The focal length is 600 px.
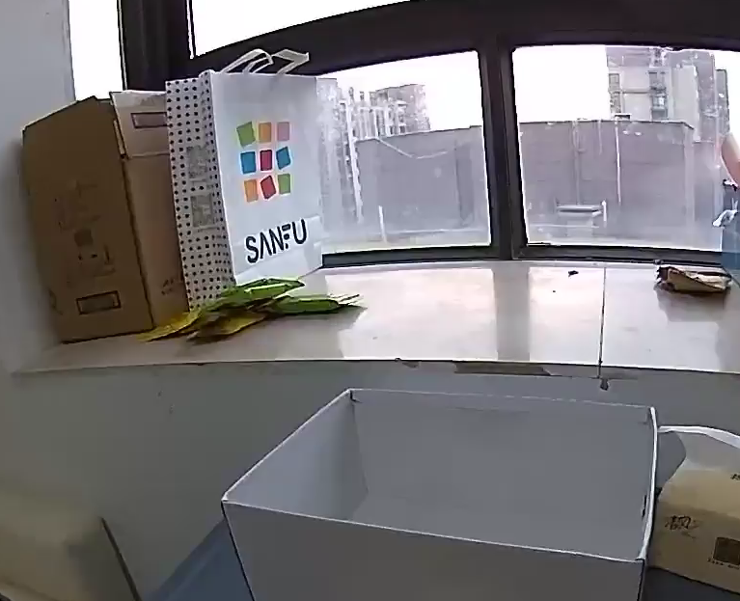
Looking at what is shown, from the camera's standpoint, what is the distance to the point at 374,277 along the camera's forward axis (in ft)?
3.388

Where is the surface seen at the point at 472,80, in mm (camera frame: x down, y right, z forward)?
(-424, 177, 1061)

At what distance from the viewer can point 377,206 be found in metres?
1.202

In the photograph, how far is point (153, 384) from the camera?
28.91 inches

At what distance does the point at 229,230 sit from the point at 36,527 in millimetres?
593

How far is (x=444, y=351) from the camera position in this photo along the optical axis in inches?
23.96

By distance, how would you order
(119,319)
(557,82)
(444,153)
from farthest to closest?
1. (444,153)
2. (557,82)
3. (119,319)

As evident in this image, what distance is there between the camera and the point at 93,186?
869 millimetres

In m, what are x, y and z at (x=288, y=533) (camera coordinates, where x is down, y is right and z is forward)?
(0.152, -0.057, 0.370)

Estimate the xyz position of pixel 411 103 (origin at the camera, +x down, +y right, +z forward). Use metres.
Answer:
(-0.390, 0.070, 1.119)

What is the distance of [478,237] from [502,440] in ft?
2.240

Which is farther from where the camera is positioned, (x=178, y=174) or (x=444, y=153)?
(x=444, y=153)

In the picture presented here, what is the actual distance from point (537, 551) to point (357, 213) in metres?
0.987

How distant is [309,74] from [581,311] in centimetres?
76.5

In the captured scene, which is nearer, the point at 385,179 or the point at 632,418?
the point at 632,418

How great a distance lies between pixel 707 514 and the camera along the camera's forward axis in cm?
36.6

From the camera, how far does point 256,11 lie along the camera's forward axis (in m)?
1.186

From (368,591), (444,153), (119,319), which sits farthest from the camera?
(444,153)

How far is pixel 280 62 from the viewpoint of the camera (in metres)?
1.094

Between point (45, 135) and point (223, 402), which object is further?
point (45, 135)

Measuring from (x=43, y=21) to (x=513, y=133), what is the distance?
35.82 inches

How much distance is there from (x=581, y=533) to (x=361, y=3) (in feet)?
3.458

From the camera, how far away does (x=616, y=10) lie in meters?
0.899
